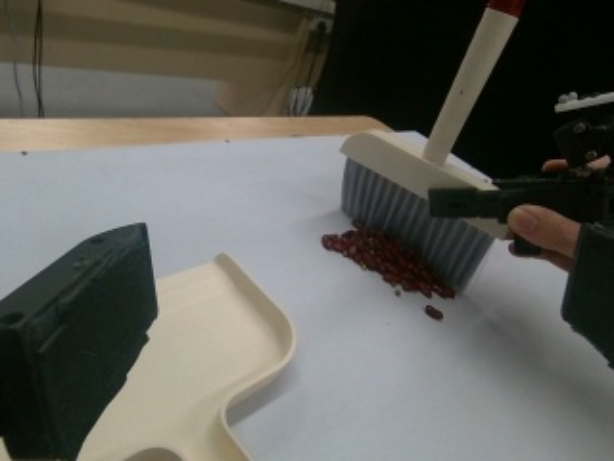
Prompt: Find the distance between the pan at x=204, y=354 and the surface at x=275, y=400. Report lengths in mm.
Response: Somewhere around 49 mm.

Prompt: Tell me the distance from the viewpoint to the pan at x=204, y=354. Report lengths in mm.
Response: Roughly 242 mm from the viewpoint.

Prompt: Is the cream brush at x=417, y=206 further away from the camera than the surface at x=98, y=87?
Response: No

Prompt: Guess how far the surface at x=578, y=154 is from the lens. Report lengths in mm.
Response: Its depth is about 263 mm.

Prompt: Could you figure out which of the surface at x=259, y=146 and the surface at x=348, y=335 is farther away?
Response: Farther: the surface at x=259, y=146

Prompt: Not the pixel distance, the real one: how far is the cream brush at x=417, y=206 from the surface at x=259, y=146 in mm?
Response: Looks like 215 mm.

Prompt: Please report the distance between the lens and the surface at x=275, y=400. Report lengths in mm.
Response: That's 234 mm.

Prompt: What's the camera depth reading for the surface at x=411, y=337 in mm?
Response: Approximately 310 mm.

